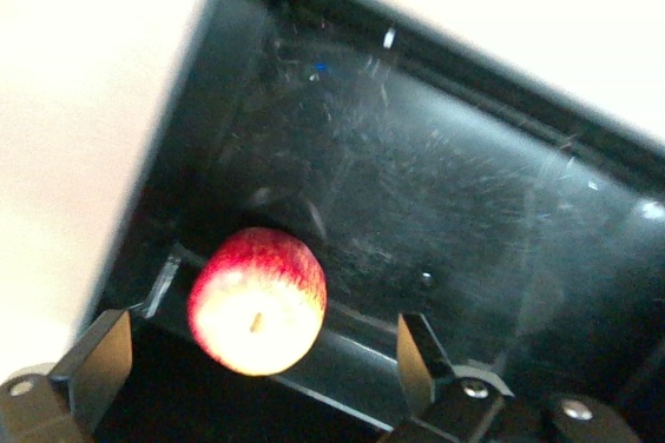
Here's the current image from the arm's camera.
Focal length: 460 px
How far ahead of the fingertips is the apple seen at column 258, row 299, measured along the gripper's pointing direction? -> 6cm
